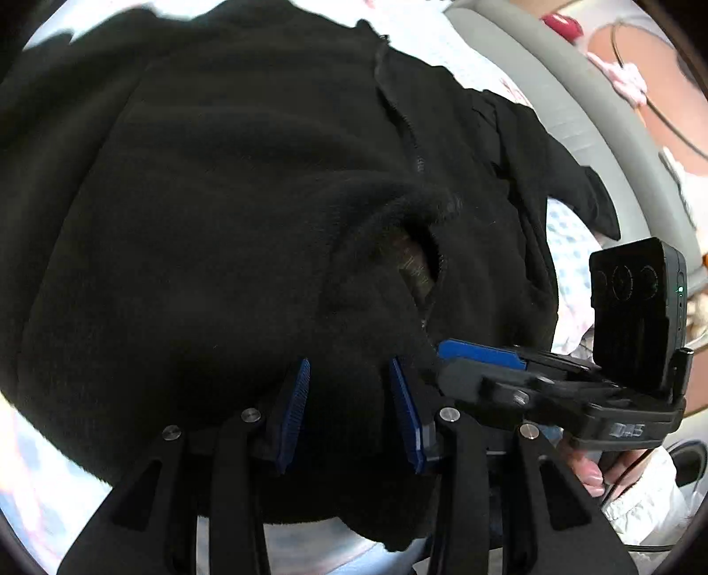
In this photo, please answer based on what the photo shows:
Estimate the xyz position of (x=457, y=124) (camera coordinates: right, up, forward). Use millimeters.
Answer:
(156, 248, 315)

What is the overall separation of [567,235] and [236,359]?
0.511 metres

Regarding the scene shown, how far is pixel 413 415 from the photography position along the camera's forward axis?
0.257 ft

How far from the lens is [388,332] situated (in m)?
0.127

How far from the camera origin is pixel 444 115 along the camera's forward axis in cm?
30.1

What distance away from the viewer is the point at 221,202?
0.125 meters

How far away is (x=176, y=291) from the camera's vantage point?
10.5 cm

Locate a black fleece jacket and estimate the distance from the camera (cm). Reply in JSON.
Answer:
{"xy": [221, 199], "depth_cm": 12.6}

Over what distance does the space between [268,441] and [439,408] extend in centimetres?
5.3

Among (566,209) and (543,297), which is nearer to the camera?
(543,297)

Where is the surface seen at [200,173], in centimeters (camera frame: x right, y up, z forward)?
(-8.4, 6.9, 12.7)

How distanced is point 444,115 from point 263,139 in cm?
29.1

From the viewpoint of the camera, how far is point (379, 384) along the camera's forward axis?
116 mm

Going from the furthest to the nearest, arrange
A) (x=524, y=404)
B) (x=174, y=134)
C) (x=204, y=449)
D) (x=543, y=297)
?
(x=543, y=297)
(x=174, y=134)
(x=524, y=404)
(x=204, y=449)

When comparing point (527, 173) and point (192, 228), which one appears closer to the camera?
point (192, 228)

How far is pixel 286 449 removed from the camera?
0.068m

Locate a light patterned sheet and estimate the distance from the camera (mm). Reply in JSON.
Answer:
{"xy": [566, 239], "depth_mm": 353}

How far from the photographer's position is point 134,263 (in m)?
0.101

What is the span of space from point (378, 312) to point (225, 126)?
0.143m
